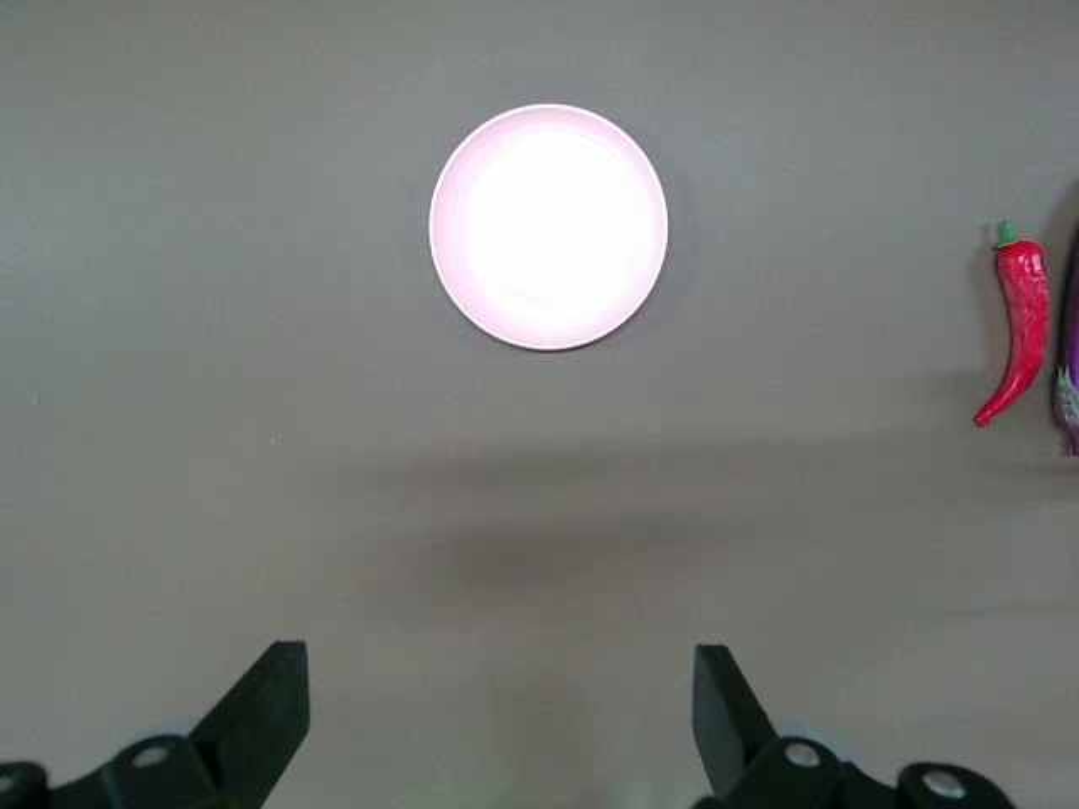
if the fingers only open to 8 cm, is the pink plate at (548,209) narrow enough for them?
No
Looking at the picture, would you say the pink plate at (548,209) is left or right of the red chili pepper?
left
